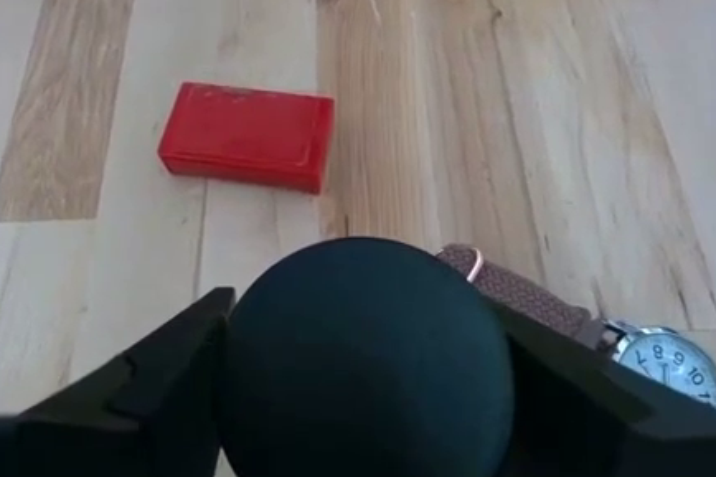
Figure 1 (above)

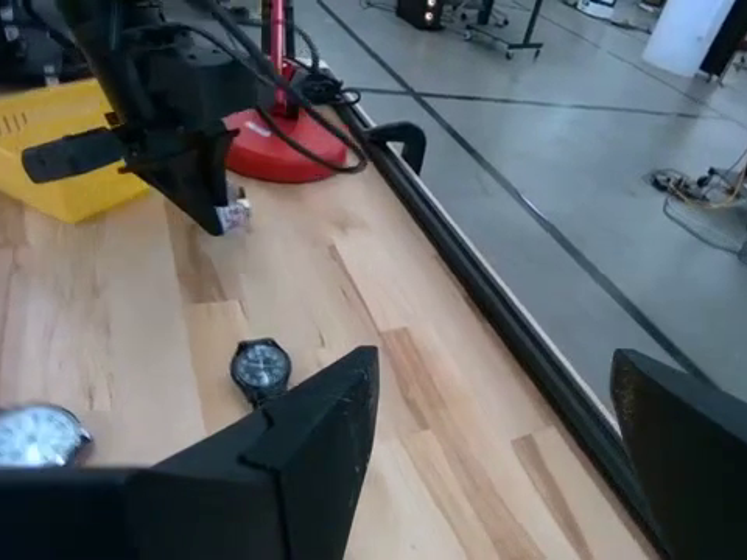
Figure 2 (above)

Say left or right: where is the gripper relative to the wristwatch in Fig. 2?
right
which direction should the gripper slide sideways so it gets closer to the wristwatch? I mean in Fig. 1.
right
